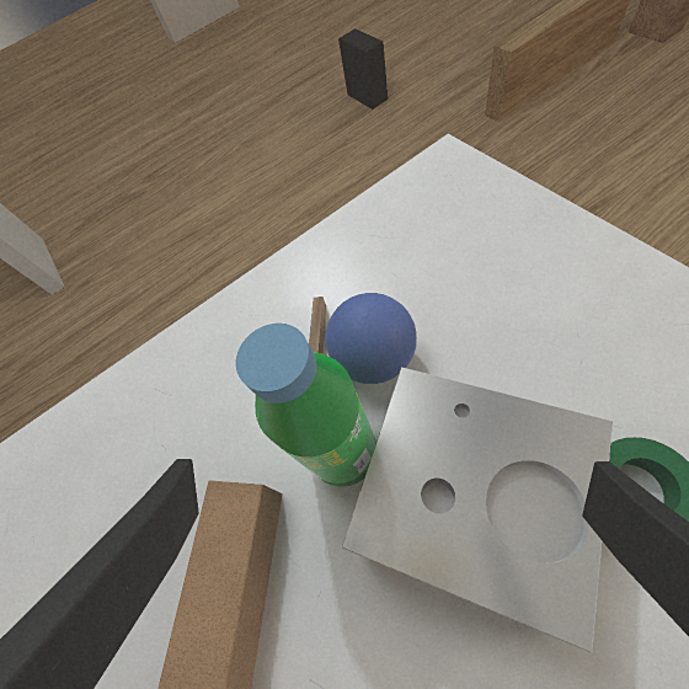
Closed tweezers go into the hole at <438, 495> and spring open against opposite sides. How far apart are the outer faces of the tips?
0.7 in

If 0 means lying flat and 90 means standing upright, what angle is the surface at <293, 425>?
68 deg

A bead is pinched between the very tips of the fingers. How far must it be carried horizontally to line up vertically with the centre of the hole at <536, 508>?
2.6 in

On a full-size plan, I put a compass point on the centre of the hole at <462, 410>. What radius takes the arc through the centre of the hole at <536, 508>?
2.4 in

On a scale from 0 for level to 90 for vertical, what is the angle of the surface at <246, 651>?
90 deg

